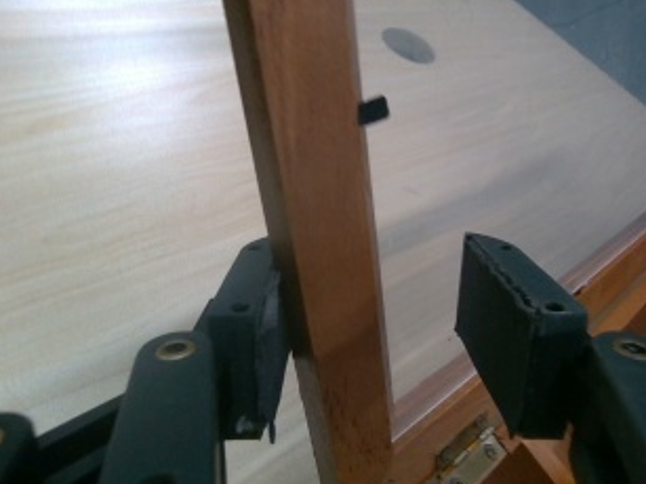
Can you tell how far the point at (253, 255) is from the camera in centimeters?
About 8.8 cm

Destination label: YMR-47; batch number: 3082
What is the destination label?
The destination label is YMR-47.

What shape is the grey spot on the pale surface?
The grey spot looks oval.

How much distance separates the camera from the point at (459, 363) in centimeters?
About 12.3 cm

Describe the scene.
A brown wooden bar stands between two dark gripper fingers, with a small black piece sticking out from its side. Behind it is a pale, wood-grained surface with a grey oval spot. A metal hinge is attached to the wood near the bottom.

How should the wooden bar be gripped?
Gently, by its two opposite sides.

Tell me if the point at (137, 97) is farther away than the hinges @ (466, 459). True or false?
True

